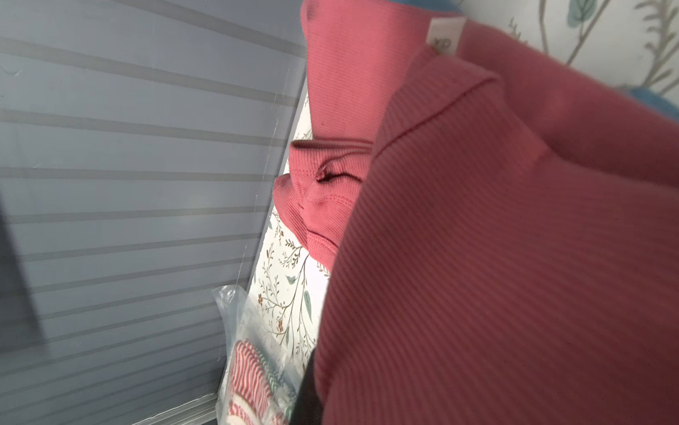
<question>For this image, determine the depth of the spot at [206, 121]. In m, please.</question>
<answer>0.308 m</answer>
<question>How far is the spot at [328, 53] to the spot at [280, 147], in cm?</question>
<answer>23.0 cm</answer>
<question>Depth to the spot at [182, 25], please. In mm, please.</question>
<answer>245 mm</answer>
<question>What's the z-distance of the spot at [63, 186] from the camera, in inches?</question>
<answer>11.3 in</answer>
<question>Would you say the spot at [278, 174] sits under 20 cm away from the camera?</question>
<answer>no</answer>
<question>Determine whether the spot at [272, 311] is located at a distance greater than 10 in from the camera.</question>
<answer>yes</answer>
